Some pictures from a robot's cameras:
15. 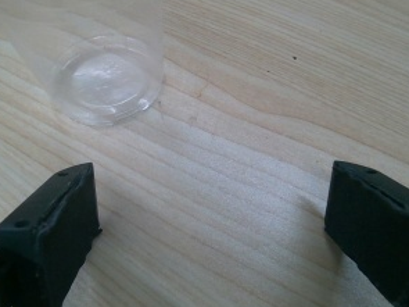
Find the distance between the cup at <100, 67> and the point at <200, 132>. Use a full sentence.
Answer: The real-world distance between the cup at <100, 67> and the point at <200, 132> is approximately 2.2 inches.
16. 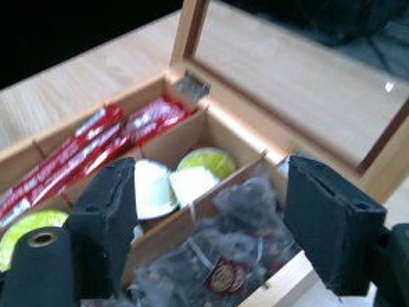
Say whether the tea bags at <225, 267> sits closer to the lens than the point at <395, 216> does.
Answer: Yes.
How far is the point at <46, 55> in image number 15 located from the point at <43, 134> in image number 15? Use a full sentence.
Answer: distance from the point at <46, 55> in image number 15 to the point at <43, 134> in image number 15 is roughly 1.7 inches
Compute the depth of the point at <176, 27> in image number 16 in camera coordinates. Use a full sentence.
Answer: The point at <176, 27> in image number 16 is at a depth of 20.5 inches.
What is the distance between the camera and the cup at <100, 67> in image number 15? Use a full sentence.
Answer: As far as I can tell, the cup at <100, 67> in image number 15 is 5.2 inches from the camera.
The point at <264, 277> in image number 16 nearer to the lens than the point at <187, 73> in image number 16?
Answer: Yes.
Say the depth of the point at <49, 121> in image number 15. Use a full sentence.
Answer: The distance between the camera and the point at <49, 121> in image number 15 comes out to 4.7 inches.
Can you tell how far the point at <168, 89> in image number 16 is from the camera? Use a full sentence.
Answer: The distance between the lens and the point at <168, 89> in image number 16 is 12.0 inches.
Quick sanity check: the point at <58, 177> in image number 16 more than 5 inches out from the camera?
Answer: Yes.
